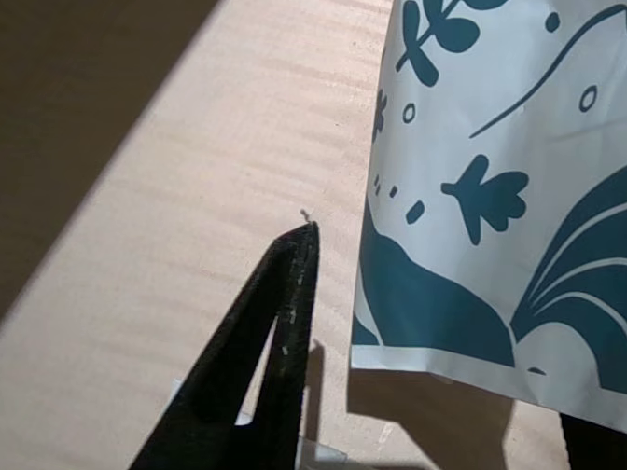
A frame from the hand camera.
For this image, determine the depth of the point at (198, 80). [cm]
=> 25.3 cm.
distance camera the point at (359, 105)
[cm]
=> 24.5 cm or so.
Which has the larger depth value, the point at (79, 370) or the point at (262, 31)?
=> The more distant is the point at (262, 31).
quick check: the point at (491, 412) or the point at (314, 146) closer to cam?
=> The nearer one is the point at (491, 412).
